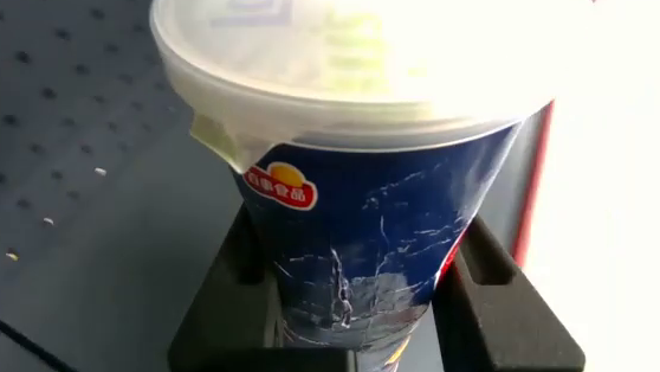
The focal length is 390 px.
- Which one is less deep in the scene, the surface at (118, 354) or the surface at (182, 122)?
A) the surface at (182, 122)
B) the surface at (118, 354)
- B) the surface at (118, 354)
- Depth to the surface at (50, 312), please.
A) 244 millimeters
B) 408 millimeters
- A) 244 millimeters
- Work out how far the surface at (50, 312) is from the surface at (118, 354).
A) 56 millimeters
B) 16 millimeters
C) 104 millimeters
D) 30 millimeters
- A) 56 millimeters
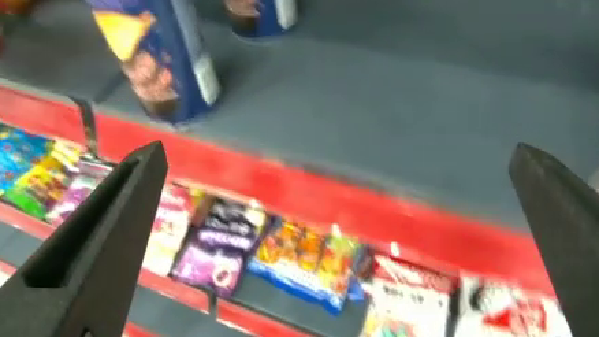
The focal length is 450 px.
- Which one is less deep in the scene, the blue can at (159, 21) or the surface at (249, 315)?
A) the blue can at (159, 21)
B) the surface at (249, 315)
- A) the blue can at (159, 21)
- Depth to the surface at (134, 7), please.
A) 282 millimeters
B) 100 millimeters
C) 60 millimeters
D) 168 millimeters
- A) 282 millimeters
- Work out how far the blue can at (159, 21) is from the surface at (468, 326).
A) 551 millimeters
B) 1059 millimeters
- A) 551 millimeters
